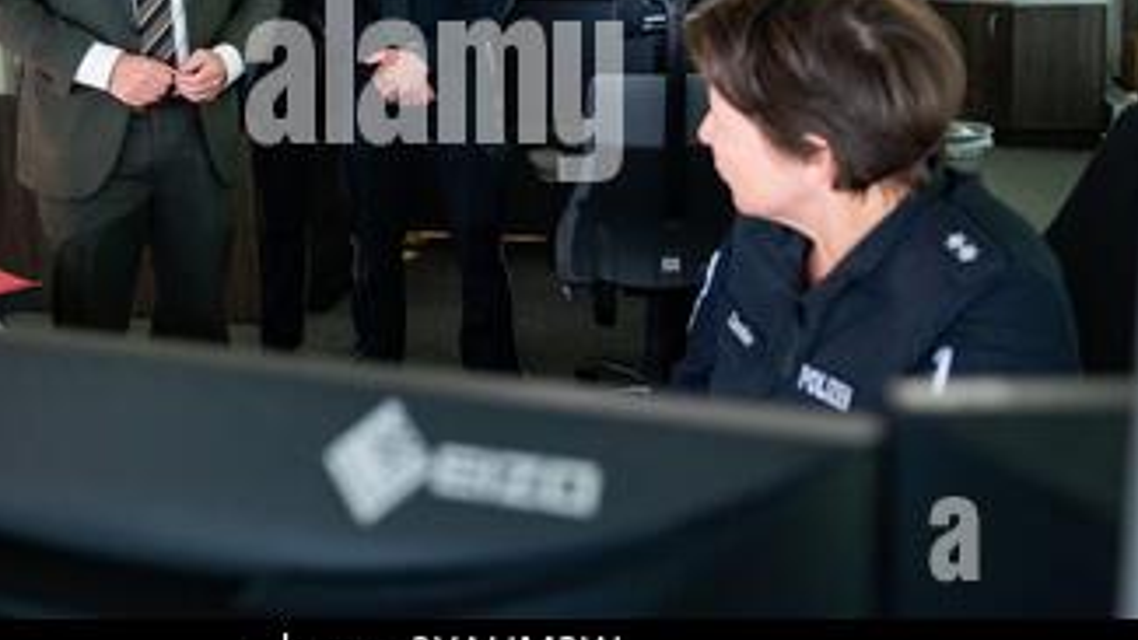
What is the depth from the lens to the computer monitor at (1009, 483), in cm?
51.6
